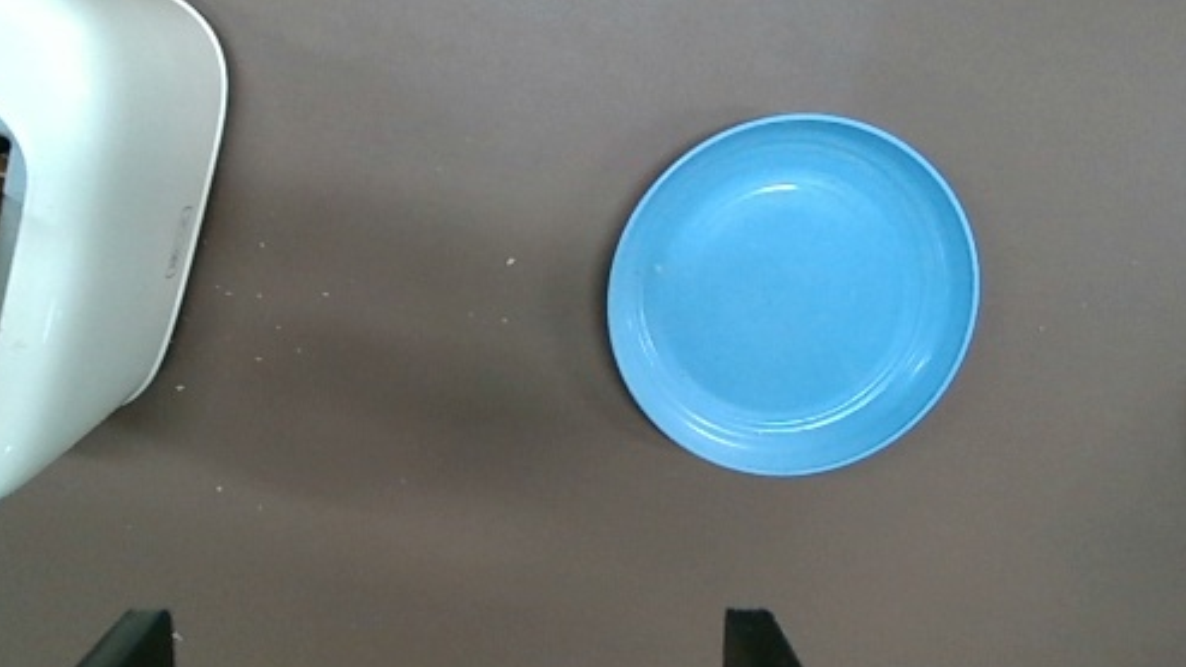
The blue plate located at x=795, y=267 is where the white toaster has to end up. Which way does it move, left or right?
Right
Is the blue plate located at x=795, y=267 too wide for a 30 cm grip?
No
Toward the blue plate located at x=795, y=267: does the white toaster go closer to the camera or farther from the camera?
Farther
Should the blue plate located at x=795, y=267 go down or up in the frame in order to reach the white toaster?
Up
